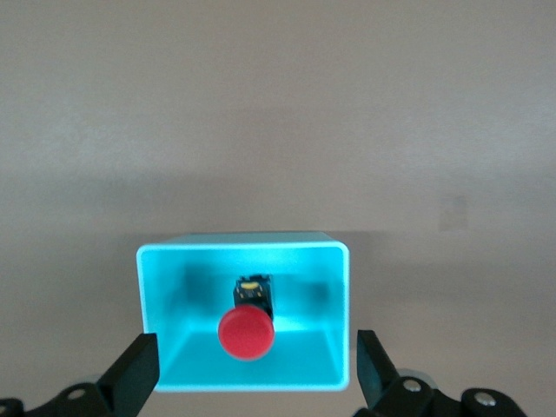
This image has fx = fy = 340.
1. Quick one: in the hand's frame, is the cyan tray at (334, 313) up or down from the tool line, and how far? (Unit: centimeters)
2.6cm down
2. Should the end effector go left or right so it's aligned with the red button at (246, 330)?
left
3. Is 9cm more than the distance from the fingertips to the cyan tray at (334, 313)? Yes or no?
no
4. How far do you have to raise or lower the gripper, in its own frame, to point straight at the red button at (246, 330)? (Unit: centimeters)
2.2cm down
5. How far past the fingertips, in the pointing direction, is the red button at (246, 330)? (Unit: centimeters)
5.8cm
